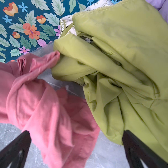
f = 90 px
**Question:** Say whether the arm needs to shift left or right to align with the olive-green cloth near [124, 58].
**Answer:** right

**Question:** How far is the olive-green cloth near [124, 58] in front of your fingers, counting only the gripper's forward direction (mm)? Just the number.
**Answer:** 121

